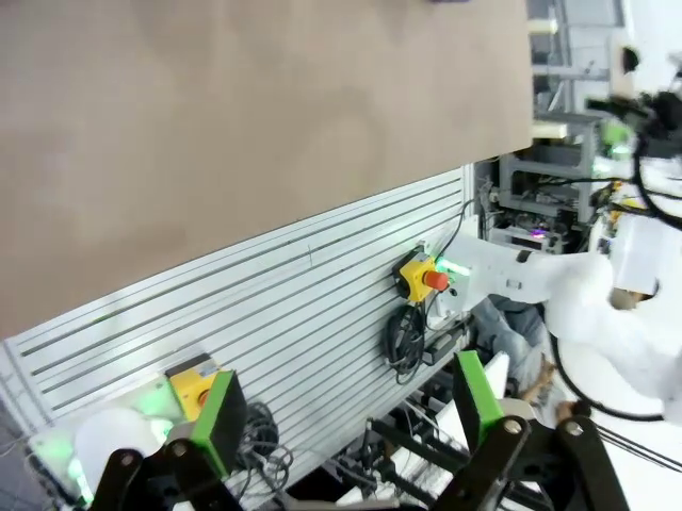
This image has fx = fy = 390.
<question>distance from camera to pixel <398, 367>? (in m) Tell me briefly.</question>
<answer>0.852m, roughly.</answer>
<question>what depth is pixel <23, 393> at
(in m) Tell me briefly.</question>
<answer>Roughly 0.363m.</answer>
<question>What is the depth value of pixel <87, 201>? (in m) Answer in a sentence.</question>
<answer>I'd estimate 0.279m.</answer>
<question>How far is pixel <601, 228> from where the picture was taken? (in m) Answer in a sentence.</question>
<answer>It's about 2.328m away.</answer>
